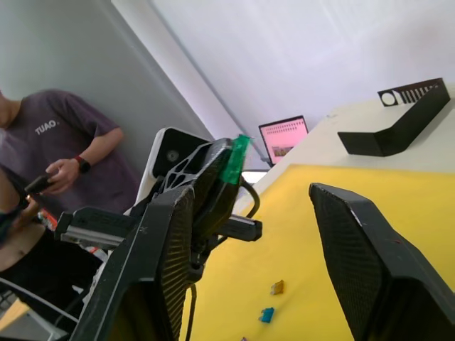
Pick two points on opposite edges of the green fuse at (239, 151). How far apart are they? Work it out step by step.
Actual size ≈ 2.1 cm
Endpoints: (228, 182), (245, 135)
Size in pixels = √((245 − 228)² + (182 − 135)²) = 50 px
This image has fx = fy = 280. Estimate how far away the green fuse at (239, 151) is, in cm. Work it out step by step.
Distance from the camera = focal length × actual size ÷ size in pixels = 280 × 2.1 ÷ 50 = 11.8 cm
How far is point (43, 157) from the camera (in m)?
1.07
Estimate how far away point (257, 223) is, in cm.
17.8
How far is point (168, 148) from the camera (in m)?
0.20
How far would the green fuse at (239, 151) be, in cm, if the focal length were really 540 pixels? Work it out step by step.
Distance from the camera = focal length × actual size ÷ size in pixels = 540 × 2.1 ÷ 50 = 22.7 cm
